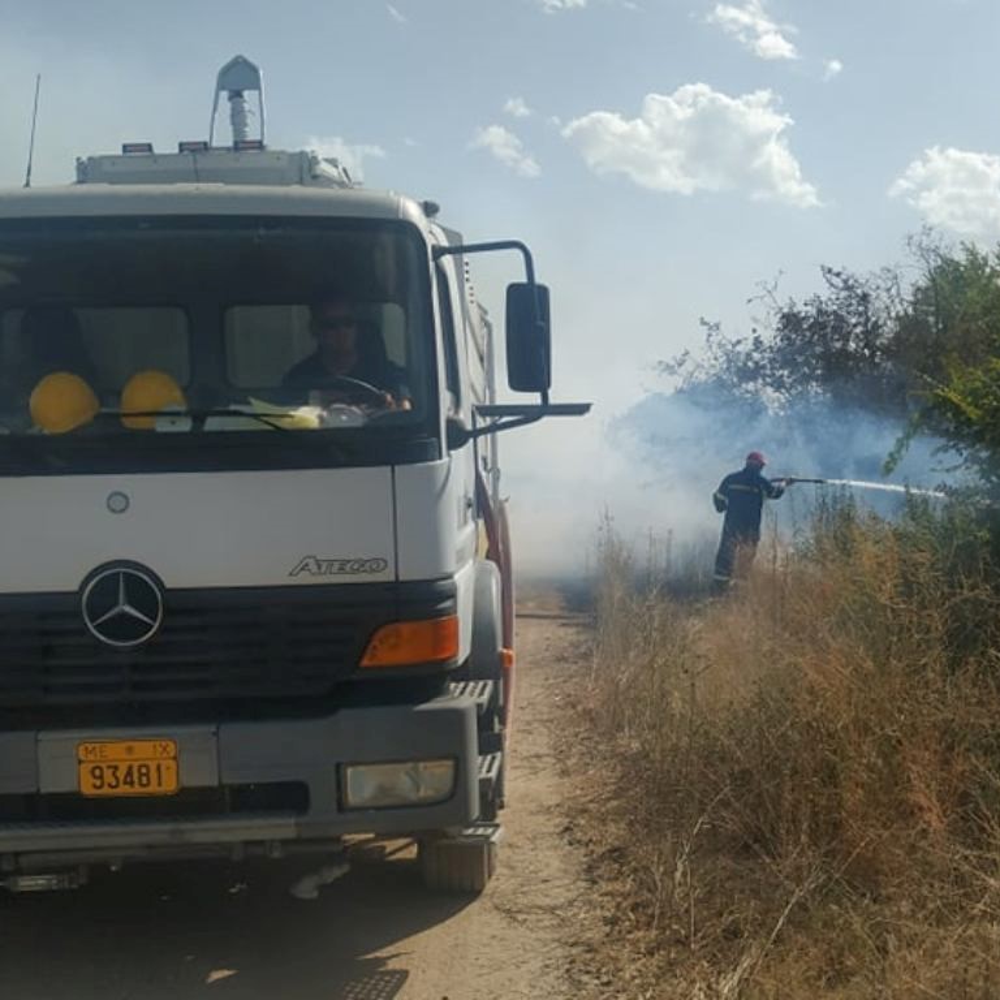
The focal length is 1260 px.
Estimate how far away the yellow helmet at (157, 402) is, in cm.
429.3
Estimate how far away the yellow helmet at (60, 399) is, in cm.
422.7
